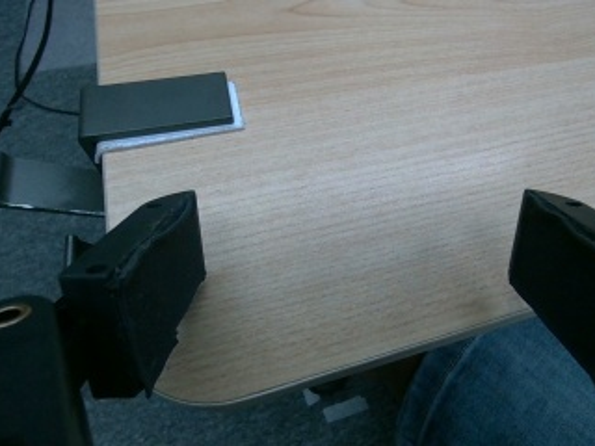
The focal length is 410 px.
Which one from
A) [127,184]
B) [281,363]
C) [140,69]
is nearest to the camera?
[281,363]

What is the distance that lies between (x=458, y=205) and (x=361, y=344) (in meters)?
0.051

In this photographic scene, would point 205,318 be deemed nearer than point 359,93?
Yes

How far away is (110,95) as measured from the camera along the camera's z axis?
0.131 meters

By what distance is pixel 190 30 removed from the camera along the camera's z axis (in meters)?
0.150

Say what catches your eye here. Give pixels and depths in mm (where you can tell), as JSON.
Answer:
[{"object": "denim knee", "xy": [512, 391]}, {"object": "dark metal plate", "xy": [158, 104], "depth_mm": 130}]

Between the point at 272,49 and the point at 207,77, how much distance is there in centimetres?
2.8

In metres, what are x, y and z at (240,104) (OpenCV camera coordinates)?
(-0.018, -0.039, 0.134)

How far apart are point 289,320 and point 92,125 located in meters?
0.084

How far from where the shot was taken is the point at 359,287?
0.105 metres

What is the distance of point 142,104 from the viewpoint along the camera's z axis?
130 millimetres

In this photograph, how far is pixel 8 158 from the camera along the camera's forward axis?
15.2 cm

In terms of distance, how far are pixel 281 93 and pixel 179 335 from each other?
8.3 centimetres

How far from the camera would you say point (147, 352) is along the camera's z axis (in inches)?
2.85

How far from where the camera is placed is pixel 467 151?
0.126 meters

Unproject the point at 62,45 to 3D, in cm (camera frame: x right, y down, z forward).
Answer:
(-65.3, -49.6, 117.7)

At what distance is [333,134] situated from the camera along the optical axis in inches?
5.06

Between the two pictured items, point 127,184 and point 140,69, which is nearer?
point 127,184
